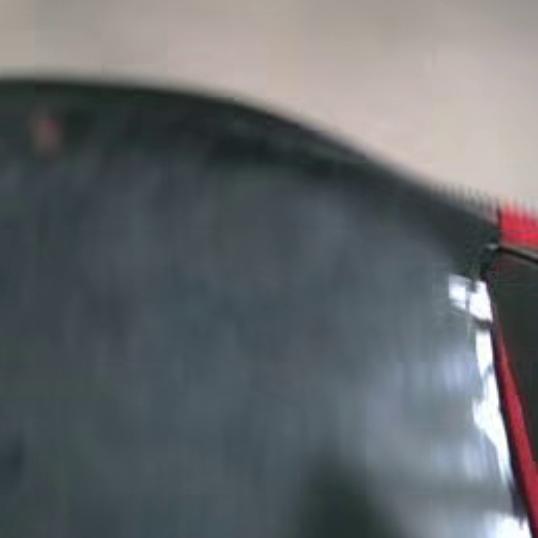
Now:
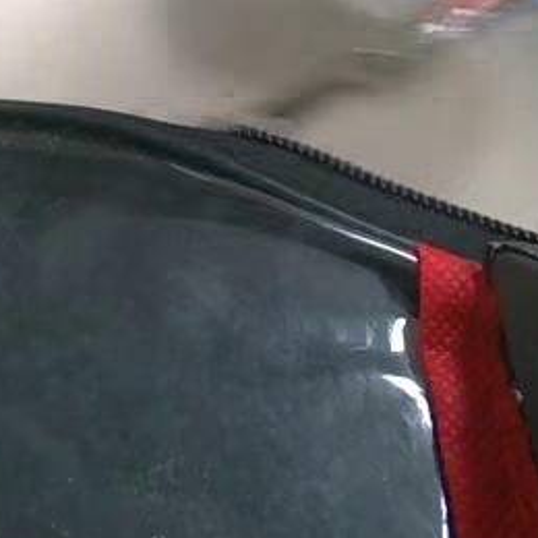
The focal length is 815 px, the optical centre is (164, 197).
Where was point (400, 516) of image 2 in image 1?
[463, 409]
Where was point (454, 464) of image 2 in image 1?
[504, 377]
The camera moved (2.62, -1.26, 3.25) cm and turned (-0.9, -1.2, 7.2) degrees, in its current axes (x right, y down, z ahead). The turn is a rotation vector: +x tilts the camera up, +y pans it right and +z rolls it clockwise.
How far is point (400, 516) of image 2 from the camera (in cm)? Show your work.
In image 1: (463, 409)
Lens distortion: small
Without the rotation = (463, 409) rotated by (0.9, 1.2, -7.2) degrees = (505, 357)
Shift in y = 357 - 516 = -159 px
Pixels from centre = 357 - 197 = 160 px
Depth = (focal length × move down - pixels from centre × move ahead) / shift = (815 × (-1.26) - 160 × 3.25) / (-159) = (-1026.9 - 520) / (-159) = -1546.9 / (-159) = 9.7 cm
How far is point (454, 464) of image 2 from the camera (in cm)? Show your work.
In image 1: (504, 377)
Lens distortion: small
Without the rotation = (504, 377) rotated by (0.9, 1.2, -7.2) degrees = (542, 320)
Shift in y = 320 - 464 = -144 px
Pixels from centre = 320 - 197 = 123 px
Depth = (focal length × move down - pixels from centre × move ahead) / shift = (815 × (-1.26) - 123 × 3.25) / (-144) = (-1026.9 - 399.75) / (-144) = -1426.65 / (-144) = 9.9 cm
